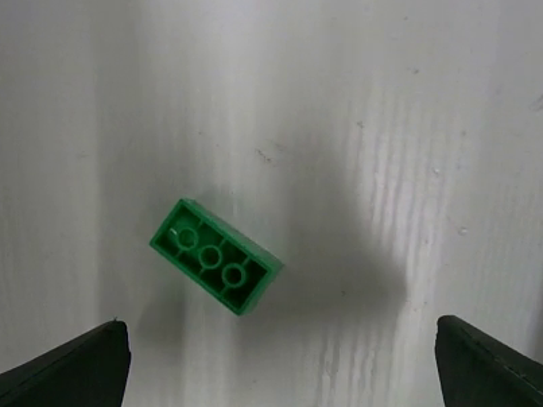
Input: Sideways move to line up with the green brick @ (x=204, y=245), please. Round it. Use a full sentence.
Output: The horizontal offset in the image from the tool tip to the green brick @ (x=204, y=245) is 0.02 meters to the left.
